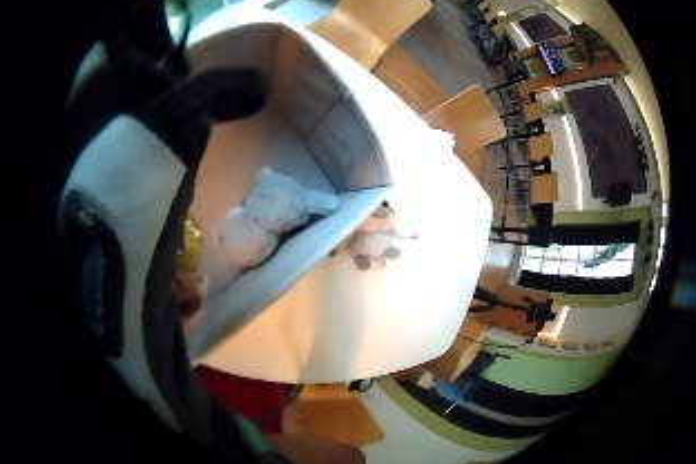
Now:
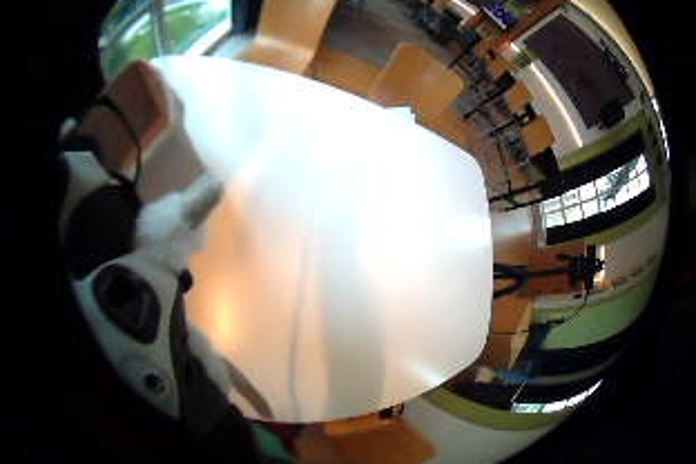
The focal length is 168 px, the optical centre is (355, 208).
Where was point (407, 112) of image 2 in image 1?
[449, 138]
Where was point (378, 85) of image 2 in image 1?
[435, 108]
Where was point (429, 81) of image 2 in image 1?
[478, 122]
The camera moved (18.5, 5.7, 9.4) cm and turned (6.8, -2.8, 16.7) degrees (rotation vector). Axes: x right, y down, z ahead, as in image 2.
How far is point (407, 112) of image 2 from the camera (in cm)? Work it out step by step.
Same point in image 1: (449, 138)
Lens distortion: too large to triangulate
Depth ~ 78.0 cm
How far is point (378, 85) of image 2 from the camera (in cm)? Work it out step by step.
Same point in image 1: (435, 108)
Lens distortion: too large to triangulate
Depth ~ 65.8 cm
